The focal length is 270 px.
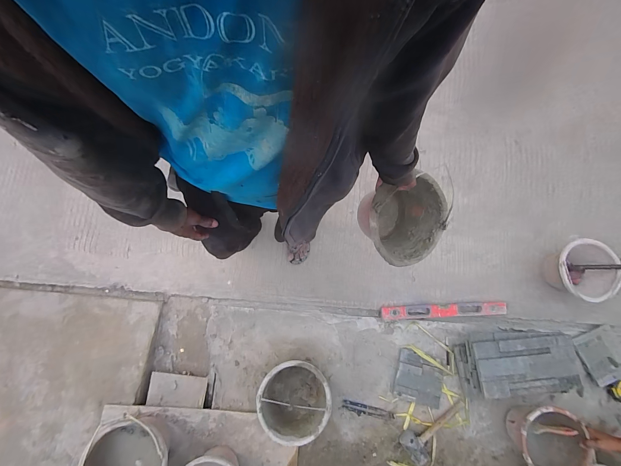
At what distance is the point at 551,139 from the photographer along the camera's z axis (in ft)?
4.308

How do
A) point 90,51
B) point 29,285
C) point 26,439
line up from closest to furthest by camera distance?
point 90,51 → point 26,439 → point 29,285

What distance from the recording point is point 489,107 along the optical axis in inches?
54.08

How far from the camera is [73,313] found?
120.7 centimetres

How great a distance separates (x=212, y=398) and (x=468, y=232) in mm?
1366

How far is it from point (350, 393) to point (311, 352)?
23.4 cm

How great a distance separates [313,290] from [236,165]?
3.204 ft

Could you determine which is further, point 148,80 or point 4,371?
point 4,371

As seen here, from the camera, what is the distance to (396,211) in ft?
2.925

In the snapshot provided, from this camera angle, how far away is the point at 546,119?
1.355 m

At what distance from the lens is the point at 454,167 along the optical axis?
1.353 meters

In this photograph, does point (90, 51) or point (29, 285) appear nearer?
point (90, 51)

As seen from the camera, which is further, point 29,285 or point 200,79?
point 29,285

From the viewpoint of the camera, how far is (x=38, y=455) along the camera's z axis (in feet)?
3.472

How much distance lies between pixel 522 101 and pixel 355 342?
1468mm

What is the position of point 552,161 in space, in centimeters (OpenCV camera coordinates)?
(121.1, -35.5, 135.8)

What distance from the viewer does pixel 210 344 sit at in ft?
3.998

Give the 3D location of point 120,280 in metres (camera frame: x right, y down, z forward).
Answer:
(-0.879, 0.220, 1.258)

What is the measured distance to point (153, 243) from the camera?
4.184 ft

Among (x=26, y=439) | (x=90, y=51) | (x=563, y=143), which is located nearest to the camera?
(x=90, y=51)

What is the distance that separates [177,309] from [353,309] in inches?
31.73

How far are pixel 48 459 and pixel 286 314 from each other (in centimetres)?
105.7

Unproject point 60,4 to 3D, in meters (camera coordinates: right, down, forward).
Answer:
(-0.151, -0.138, 0.165)
